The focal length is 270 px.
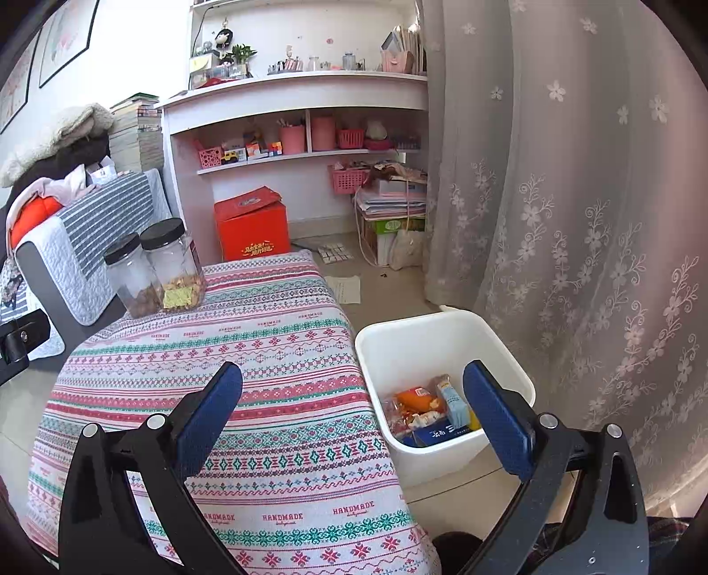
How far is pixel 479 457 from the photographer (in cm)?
44.2

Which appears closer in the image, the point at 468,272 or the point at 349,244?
the point at 468,272

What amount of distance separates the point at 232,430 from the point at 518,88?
70.5 cm

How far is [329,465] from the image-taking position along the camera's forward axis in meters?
0.240

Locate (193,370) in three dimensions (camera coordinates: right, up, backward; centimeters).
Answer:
(-23.9, -12.2, -34.0)

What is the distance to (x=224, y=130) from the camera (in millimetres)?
916

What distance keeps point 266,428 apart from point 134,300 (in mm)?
390

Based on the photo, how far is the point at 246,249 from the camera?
92.1 cm

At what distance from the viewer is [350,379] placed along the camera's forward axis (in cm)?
33.7

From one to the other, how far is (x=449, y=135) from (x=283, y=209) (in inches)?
23.88

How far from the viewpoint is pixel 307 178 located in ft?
3.957

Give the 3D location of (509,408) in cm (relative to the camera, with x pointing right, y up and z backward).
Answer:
(5.0, -3.9, -7.1)

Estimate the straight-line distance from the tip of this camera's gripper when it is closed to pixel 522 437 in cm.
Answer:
8.5

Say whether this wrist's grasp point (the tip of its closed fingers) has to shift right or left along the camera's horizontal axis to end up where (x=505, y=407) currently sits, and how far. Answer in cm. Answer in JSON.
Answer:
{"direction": "right", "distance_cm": 4.8}

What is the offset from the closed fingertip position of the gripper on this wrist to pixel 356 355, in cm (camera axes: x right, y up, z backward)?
(0.2, -5.7, -24.3)

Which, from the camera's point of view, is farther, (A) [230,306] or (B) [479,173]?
(B) [479,173]

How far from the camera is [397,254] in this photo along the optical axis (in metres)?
1.022

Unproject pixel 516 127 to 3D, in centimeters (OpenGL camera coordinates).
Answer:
(30.8, 30.6, -38.2)

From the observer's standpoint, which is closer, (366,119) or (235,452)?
(235,452)

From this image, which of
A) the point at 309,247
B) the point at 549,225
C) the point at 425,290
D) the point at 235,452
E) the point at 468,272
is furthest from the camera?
the point at 309,247

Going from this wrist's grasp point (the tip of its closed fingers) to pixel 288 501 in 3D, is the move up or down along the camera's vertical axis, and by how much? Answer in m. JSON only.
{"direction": "down", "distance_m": 0.174}

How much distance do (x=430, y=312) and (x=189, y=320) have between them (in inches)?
27.10

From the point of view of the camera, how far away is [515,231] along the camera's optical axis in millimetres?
447

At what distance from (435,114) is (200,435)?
2.834 ft

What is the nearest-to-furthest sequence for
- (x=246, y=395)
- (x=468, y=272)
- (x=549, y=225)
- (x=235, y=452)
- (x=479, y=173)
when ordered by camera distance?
(x=235, y=452) → (x=246, y=395) → (x=549, y=225) → (x=479, y=173) → (x=468, y=272)

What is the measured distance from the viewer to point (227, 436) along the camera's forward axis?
10.32 inches

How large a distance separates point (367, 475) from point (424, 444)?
188mm
